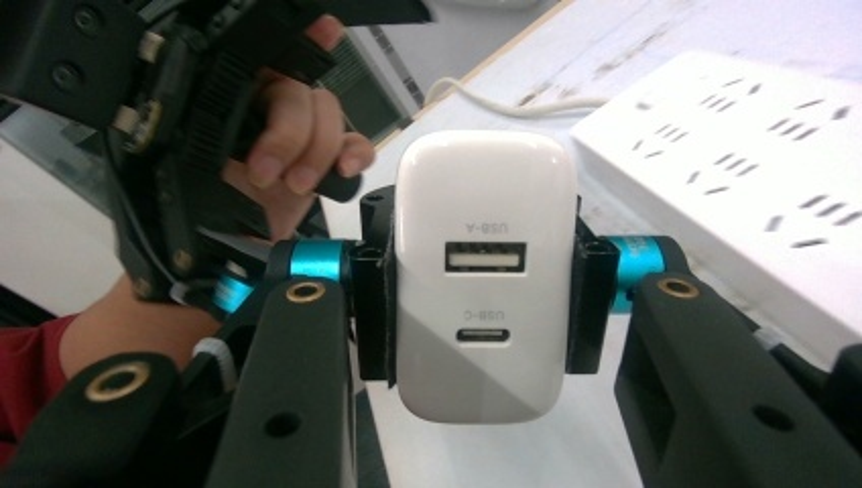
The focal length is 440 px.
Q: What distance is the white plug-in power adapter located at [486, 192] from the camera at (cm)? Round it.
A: Approximately 8 centimetres.
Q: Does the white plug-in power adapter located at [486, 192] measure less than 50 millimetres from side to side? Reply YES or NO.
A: YES
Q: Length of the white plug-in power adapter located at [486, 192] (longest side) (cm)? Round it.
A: It comes to about 6 centimetres.
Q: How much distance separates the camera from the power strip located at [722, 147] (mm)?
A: Its depth is about 193 millimetres.
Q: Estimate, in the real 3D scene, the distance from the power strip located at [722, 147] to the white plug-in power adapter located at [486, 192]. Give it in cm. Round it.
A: Just about 17 centimetres.
